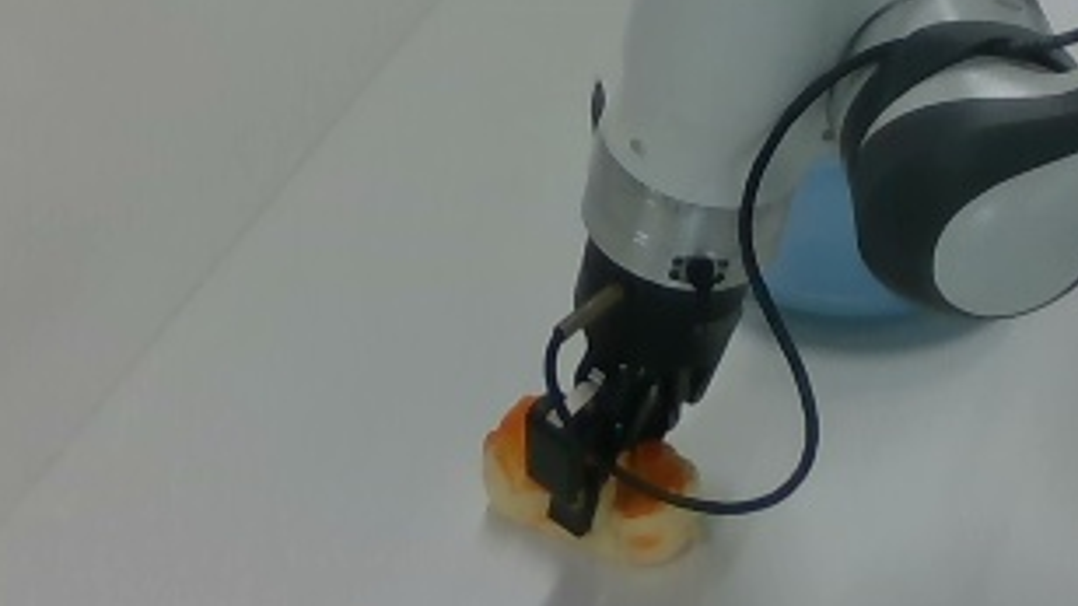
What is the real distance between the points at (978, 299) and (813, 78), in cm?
10.9
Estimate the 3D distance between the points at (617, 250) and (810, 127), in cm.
9.5
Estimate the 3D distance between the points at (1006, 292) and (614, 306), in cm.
19.2
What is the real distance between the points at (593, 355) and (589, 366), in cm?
0.6
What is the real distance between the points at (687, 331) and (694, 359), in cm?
2.1
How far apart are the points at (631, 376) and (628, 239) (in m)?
0.09
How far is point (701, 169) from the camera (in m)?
0.85
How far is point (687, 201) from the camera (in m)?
0.86
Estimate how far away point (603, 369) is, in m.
0.94
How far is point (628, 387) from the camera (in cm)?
95.4
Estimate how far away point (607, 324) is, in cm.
92.6
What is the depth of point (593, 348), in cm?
93.9
